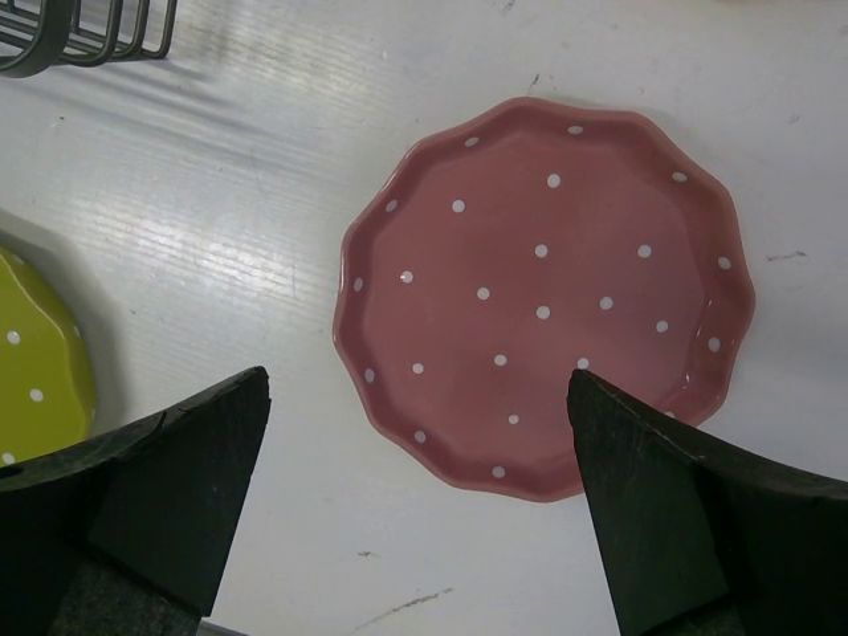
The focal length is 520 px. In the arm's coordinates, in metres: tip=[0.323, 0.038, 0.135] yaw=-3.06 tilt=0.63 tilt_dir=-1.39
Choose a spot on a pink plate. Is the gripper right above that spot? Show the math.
Pink plate: pixel (546, 239)
Going straight down, the gripper lands at: (443, 295)
Offset right in the picture ≈ 0.050 m
Offset up in the picture ≈ 0.028 m
Picture right, in the arm's axes = (cos(yaw), sin(yaw)) = (cos(-3.06), sin(-3.06)) = (-0.997, -0.082)
Picture up, in the arm's axes = (-sin(yaw), cos(yaw)) = (0.082, -0.997)
Move = offset right × picture right + offset up × picture up = 0.050 × (-0.997, -0.082) + 0.028 × (0.082, -0.997) = (-0.048, -0.032) m
Target = tip + move = (0.323, 0.038) + (-0.048, -0.032) = (0.275, 0.006) m
Distance to move = √((-0.048)² + (-0.032)²) = 0.058 m
Lined up (within 0.02 m)? 0.058 ≥ 0.02, so no
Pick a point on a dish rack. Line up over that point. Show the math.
Dish rack: pixel (45, 33)
Going straight down, the gripper lands at: (443, 295)
Offset right in the picture ≈ -0.106 m
Offset up in the picture ≈ 0.097 m
Picture right, in the arm's axes = (cos(yaw), sin(yaw)) = (cos(-3.06), sin(-3.06)) = (-0.997, -0.082)
Picture up, in the arm's axes = (-sin(yaw), cos(yaw)) = (0.082, -0.997)
Move = offset right × picture right + offset up × picture up = -0.106 × (-0.997, -0.082) + 0.097 × (0.082, -0.997) = (0.114, -0.088) m
Target = tip + move = (0.323, 0.038) + (0.114, -0.088) = (0.437, -0.050) m
Distance to move = √(0.114² + (-0.088)²) = 0.144 m
Already lined up (within 0.02 m)? 0.144 ≥ 0.02, so no
